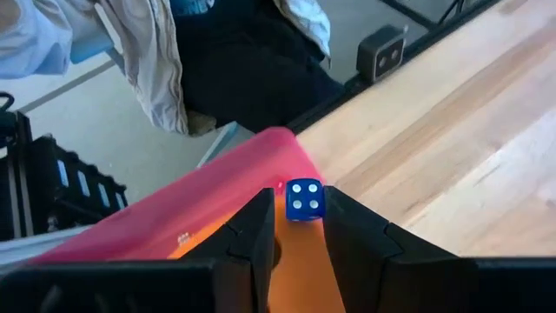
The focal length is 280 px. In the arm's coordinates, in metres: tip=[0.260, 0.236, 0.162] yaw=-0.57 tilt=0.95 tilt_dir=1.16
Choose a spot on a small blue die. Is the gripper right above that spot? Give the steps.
Small blue die: pixel (306, 208)
Going straight down, the gripper lands at: (304, 203)
Offset right in the picture ≈ 0.001 m
Offset up in the picture ≈ -0.004 m
Picture right, in the arm's axes = (cos(yaw), sin(yaw)) = (cos(-0.57), sin(-0.57)) = (0.842, -0.540)
Picture up, in the arm's axes = (-sin(yaw), cos(yaw)) = (0.540, 0.842)
Move = offset right * picture right + offset up * picture up = 0.001 * (0.842, -0.540) + (-0.004) * (0.540, 0.842) = (-0.001, -0.004) m
Goal = tip + move = (0.260, 0.236) + (-0.001, -0.004) = (0.259, 0.232) m
Distance to move = sqrt((-0.001)^2 + (-0.004)^2) = 0.004 m
Lined up (within 0.02 m)? 0.004 < 0.02, so yes
